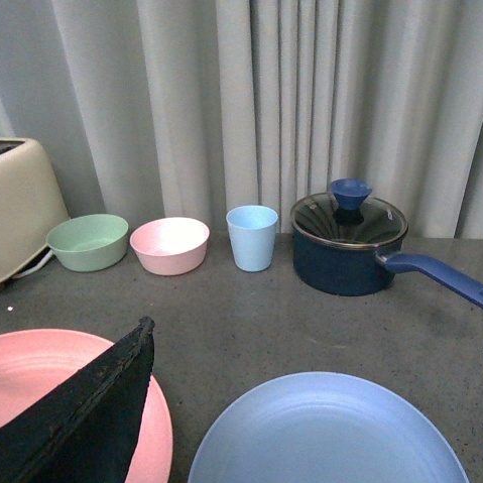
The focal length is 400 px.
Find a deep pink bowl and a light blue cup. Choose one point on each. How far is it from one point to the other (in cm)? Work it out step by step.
Deep pink bowl: at (170, 245), depth: about 65.1 cm
Light blue cup: at (253, 237), depth: about 57.0 cm
Offset in the image plane: about 14.1 cm
Depth offset = 65.1 - 57.0 = 8.1 cm
Distance = sqrt(offset in the image plane^2 + depth offset^2) = sqrt(14.1^2 + 8.1^2) = 16.3 cm
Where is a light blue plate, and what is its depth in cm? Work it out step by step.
Position in the image: (330, 433)
Opposite edges: (210, 428), (437, 428)
Size in the image = 437 - 210 = 227 px
Physical size: about 19.7 cm
Distance from the camera = focal length * physical size / size in the image = 400 * 19.7 / 227 = 34.7 cm
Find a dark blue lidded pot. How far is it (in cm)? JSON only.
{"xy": [348, 243], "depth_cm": 51.2}
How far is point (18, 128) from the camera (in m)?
0.63
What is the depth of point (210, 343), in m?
0.47
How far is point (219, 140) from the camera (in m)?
0.65
